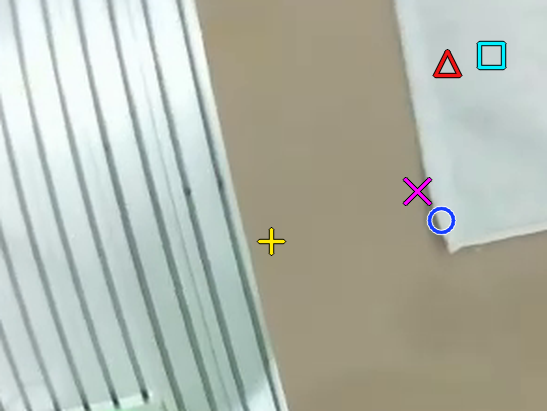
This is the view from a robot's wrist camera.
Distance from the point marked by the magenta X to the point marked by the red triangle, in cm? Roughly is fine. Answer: Around 9cm
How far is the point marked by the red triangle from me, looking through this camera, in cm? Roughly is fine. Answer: Around 44cm
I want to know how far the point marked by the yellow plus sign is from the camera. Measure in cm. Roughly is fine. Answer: Around 46cm
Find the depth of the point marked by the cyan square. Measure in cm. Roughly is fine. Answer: Around 44cm
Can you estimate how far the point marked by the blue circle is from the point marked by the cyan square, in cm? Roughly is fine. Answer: Around 12cm
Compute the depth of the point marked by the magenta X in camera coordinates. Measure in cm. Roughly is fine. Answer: Around 45cm
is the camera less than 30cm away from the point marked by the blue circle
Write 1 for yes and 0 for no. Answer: 0
